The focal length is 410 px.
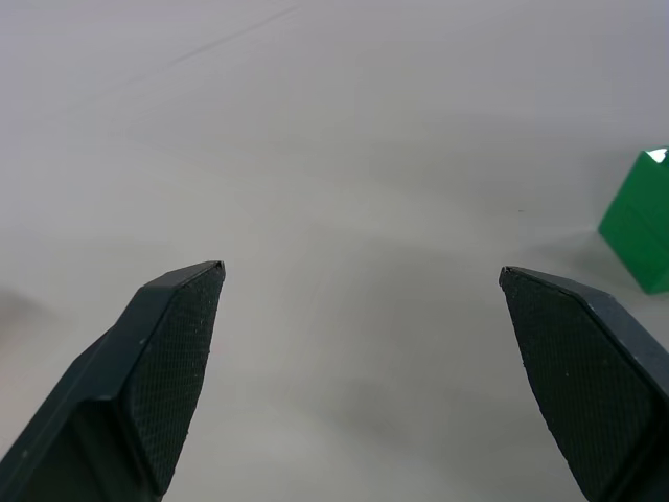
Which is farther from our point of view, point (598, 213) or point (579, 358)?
point (598, 213)

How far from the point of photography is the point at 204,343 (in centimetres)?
8.9

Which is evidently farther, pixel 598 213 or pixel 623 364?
pixel 598 213

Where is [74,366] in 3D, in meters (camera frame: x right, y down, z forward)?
(-0.039, 0.017, 0.061)

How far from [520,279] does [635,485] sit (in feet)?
0.15

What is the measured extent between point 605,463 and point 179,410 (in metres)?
0.07

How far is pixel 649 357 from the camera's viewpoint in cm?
6.1

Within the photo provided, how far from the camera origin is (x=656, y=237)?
14.4 cm

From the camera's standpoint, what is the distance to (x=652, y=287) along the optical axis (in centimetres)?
15.0

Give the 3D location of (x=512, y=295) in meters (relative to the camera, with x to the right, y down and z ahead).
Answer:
(0.042, 0.010, 0.098)

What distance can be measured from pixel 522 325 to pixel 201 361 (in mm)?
70

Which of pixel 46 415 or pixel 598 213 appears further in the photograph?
pixel 598 213

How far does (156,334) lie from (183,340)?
1.1 cm

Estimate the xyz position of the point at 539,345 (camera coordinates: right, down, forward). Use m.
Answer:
(0.042, 0.019, 0.084)

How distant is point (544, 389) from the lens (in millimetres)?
81

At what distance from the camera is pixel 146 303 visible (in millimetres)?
70

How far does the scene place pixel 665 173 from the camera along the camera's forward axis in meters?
0.14

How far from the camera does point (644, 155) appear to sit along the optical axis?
14.4 centimetres

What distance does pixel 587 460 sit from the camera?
0.223ft

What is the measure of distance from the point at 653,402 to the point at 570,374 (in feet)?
0.05

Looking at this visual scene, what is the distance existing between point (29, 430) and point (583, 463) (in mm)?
85
